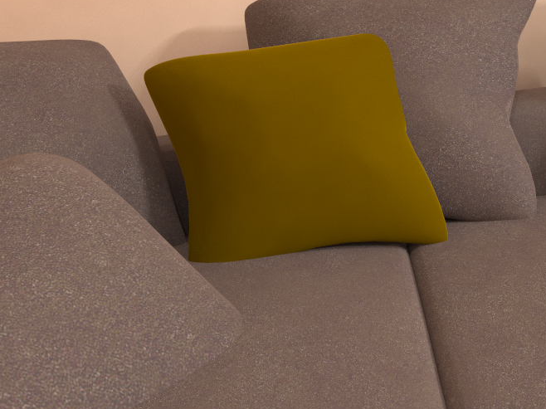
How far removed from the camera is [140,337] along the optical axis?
107cm

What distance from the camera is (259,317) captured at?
4.09 feet

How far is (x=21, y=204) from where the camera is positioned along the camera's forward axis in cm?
114

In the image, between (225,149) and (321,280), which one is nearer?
(321,280)

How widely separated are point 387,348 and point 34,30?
1599 mm

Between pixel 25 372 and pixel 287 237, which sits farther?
pixel 287 237

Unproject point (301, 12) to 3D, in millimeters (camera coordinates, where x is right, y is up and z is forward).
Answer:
(71, 474, 1806)

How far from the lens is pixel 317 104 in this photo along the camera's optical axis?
5.04ft

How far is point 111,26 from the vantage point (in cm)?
221

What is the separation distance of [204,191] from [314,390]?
0.66m

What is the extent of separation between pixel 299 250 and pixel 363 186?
19 centimetres

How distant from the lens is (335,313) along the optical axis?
4.08ft

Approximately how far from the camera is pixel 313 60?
5.28 ft

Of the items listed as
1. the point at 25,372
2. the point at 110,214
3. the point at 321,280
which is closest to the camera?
the point at 25,372

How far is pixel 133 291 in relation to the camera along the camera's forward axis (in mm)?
1105

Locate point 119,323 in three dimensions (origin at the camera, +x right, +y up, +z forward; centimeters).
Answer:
(-22, -17, 107)

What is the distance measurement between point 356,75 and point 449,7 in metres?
0.32

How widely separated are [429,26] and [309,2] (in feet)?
1.08

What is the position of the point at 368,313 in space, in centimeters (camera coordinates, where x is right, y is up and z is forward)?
(16, -18, 124)

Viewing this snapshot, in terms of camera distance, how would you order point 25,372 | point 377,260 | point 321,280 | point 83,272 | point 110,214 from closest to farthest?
1. point 25,372
2. point 83,272
3. point 110,214
4. point 321,280
5. point 377,260

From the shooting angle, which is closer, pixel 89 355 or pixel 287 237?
pixel 89 355

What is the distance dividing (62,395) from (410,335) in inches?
20.6

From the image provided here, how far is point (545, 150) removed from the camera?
5.71ft
